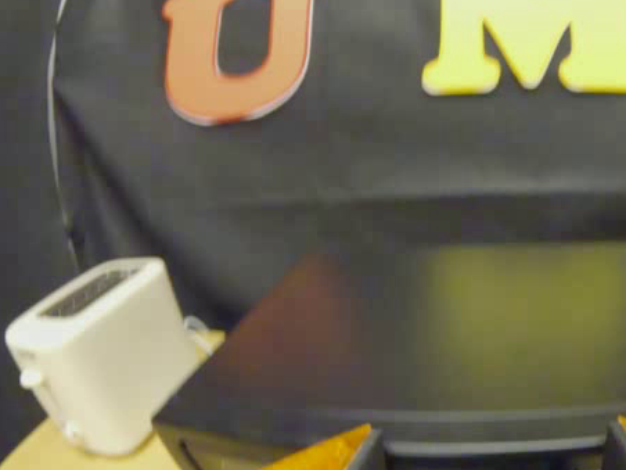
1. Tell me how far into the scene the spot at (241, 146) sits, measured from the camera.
around 67.5 centimeters
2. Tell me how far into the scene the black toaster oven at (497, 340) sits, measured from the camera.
around 19.1 centimeters
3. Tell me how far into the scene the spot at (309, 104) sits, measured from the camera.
around 63.3 centimeters
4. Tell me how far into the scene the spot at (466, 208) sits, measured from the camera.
around 57.9 centimeters
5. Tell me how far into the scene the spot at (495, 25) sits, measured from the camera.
around 54.1 centimeters
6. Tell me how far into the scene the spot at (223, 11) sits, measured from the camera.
around 66.5 centimeters
